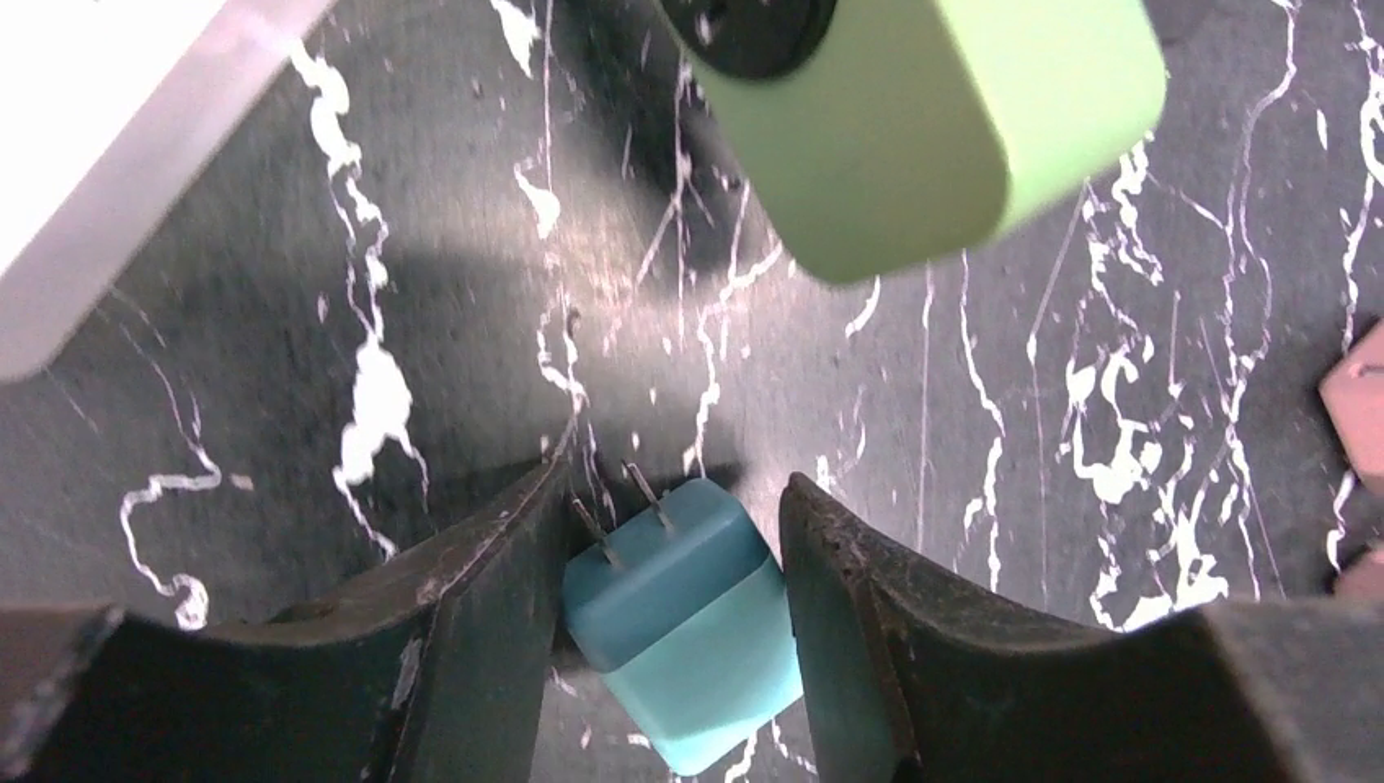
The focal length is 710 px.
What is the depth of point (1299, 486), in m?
0.217
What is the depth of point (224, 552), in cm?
13.5
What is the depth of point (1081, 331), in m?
0.186
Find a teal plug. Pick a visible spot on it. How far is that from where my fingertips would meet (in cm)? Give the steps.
Where the fingertips would meet: at (667, 482), depth ≈ 14.9 cm
Teal plug: at (674, 599), depth ≈ 13.2 cm
Forward = object depth - fingertip depth = 13.2 - 14.9 = -1.7 cm
Right of the fingertips ≈ 0.2 cm
Down from the fingertips ≈ 2.0 cm
Total distance = √(forward² + right² + down²) = √((-1.7)² + 0.2² + 2.0²) = 2.6 cm
